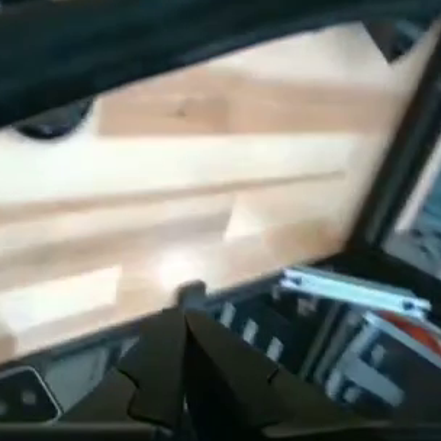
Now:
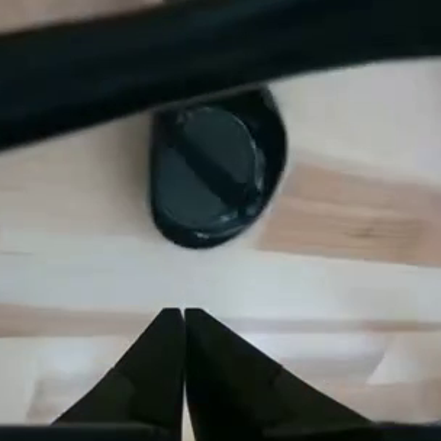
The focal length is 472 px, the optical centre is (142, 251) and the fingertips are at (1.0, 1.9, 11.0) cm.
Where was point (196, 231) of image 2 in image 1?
[43, 126]
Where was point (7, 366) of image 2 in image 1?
out of view
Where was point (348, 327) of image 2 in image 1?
[194, 192]
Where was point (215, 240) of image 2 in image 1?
[59, 131]
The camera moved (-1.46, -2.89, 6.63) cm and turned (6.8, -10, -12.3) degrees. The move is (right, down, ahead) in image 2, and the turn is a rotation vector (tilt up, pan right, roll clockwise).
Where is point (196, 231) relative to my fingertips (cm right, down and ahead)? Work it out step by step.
Same point in image 1: (43, 126)
Lens distortion: small
Corrected for the turn = (43, 126) rotated by (-6.8, 10, 12.3) degrees = (149, 177)
Parallax in y = 177 - 231 = -54 px
Pixels from centre = 177 - 251 = -74 px
Depth = (focal length × move down - pixels from centre × move ahead) / parallax = (472 × (-2.89) - (-74) × 6.63) / (-54) = (-1364.08 - (-490.62)) / (-54) = -873.46 / (-54) = 16.2 cm
Right of the camera = (x - centre x) × depth / focal length = (196 - 142) × 16.2 / 472 = 1.9 cm
Down from the camera = (y - centre y) × depth / focal length = (231 - 251) × 16.2 / 472 = -0.7 cm
From the fingertips = (right, down, depth) - fingertips = (1.9, -0.7, 16.2) - (1.0, 1.9, 11.0) = (0.9, -2.6, 5.2) cm
Between the fingers? no
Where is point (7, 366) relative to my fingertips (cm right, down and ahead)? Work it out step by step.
Same point in image 1: out of view, so can't triangulate
Estimated depth ≈ 17.1 cm
Right of the camera = (x - centre x) × depth / focal length = (7 - 142) × 17.1 / 472 = -4.9 cm
Down from the camera = (y - centre y) × depth / focal length = (366 - 251) × 17.1 / 472 = 4.2 cm
From the fingertips = (right, down, depth) - fingertips = (-4.9, 4.2, 17.1) - (1.0, 1.9, 11.0) = (-5.9, 2.3, 6.1) cm
Between the fingers? no
